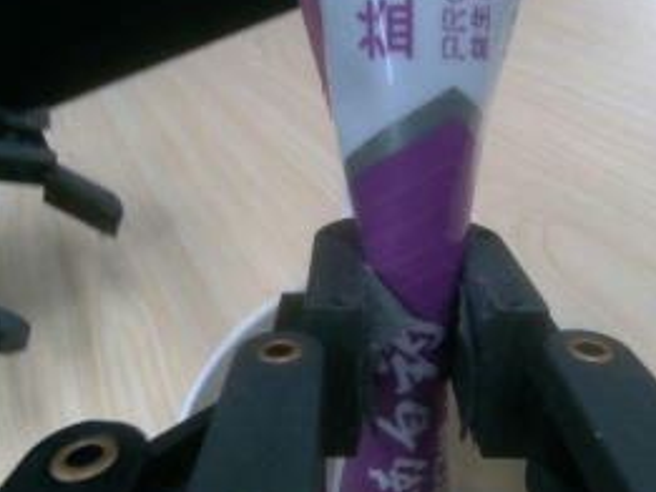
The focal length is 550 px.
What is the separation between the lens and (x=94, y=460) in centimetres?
5.9

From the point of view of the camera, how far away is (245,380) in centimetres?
6.3

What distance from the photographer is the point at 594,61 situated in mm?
347

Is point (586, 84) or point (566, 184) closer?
point (566, 184)

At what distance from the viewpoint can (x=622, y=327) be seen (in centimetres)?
20.9

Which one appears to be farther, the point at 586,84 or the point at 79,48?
the point at 79,48

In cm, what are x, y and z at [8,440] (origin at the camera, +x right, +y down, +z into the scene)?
(-13.2, 8.1, 23.4)

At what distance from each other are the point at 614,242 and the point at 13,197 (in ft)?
1.200

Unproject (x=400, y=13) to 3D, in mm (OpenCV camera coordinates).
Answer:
(9, -29, 66)

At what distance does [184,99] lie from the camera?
42.7cm

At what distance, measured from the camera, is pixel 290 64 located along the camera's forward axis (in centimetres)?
43.3

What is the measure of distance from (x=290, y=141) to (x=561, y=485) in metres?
0.307

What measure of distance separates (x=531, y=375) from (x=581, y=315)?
16.3 centimetres

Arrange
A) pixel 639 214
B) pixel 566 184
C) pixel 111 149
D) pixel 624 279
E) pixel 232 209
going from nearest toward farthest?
1. pixel 624 279
2. pixel 639 214
3. pixel 566 184
4. pixel 232 209
5. pixel 111 149

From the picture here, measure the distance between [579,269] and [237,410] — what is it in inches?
8.29

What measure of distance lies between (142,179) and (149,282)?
9.9 centimetres

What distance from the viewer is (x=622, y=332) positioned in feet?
0.679

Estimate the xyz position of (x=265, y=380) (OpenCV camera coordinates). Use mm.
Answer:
(-7, 15, 63)

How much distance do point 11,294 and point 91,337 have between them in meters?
0.071

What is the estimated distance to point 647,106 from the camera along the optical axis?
0.302m

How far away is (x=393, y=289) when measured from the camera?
0.079m

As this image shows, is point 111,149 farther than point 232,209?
Yes

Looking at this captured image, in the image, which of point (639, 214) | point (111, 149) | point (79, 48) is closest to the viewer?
point (639, 214)
